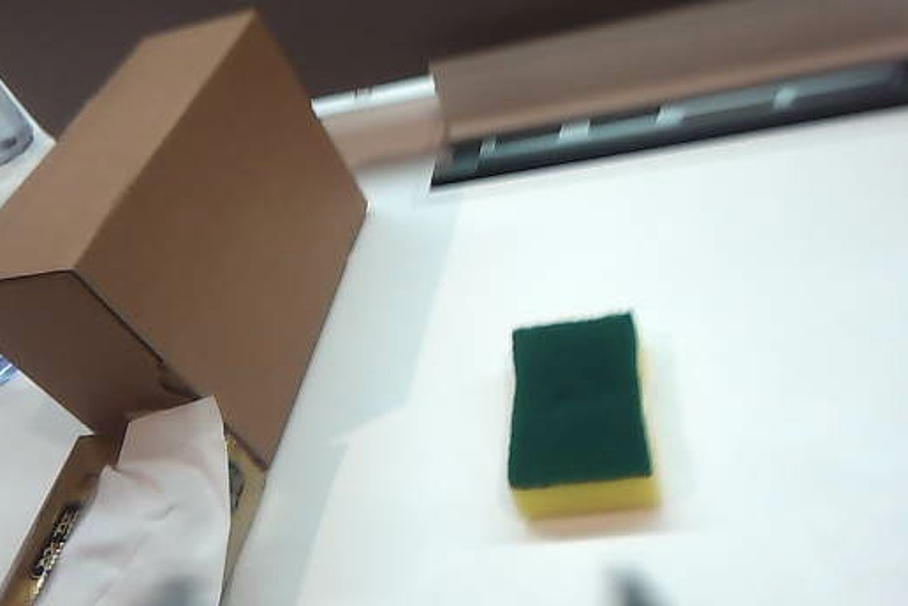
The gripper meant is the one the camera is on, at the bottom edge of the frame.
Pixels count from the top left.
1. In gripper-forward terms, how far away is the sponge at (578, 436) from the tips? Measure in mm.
229
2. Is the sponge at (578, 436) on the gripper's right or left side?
right
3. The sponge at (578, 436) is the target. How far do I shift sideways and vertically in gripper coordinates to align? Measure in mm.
50 right, then 194 down
